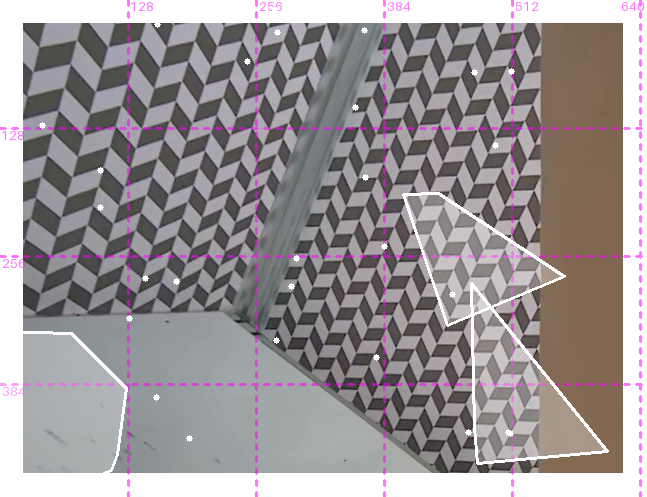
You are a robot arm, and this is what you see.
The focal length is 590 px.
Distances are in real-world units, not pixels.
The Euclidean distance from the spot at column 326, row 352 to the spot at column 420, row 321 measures 15.3 cm.
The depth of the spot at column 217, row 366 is 80.8 cm.
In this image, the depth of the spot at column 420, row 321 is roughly 80.8 cm.
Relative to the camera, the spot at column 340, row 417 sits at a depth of 78.3 cm.
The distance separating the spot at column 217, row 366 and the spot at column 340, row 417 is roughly 15.2 cm.
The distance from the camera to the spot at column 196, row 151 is 80.8 cm.
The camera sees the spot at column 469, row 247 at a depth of 76.8 cm.
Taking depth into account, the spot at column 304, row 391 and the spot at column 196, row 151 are 28.4 cm apart.
